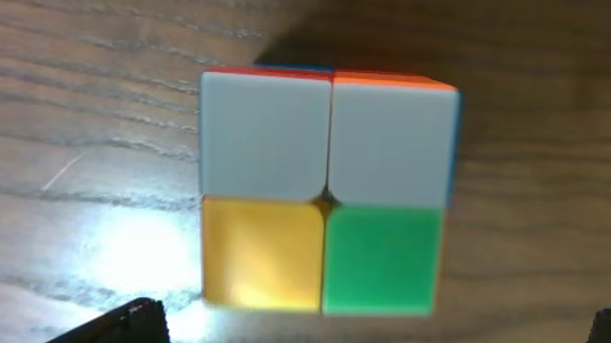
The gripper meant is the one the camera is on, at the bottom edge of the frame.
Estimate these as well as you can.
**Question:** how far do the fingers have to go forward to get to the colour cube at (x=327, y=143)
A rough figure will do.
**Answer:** 0.01 metres

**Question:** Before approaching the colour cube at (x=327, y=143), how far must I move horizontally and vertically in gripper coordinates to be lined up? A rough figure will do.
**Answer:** left by 0.01 metres, up by 0.04 metres

